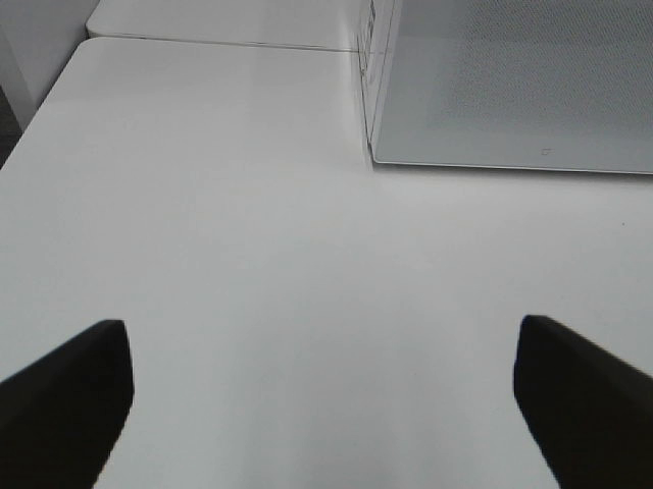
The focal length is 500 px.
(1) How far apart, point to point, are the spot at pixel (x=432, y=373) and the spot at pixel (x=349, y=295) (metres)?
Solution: 0.09
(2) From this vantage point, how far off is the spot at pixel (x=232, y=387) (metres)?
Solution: 0.35
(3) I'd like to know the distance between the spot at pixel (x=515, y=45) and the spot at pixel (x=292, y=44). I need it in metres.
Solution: 0.35
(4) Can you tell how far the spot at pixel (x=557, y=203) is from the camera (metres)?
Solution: 0.49
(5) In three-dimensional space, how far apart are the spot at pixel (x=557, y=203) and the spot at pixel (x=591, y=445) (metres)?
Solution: 0.44
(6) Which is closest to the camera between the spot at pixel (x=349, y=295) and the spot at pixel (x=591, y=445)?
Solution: spot at pixel (x=591, y=445)
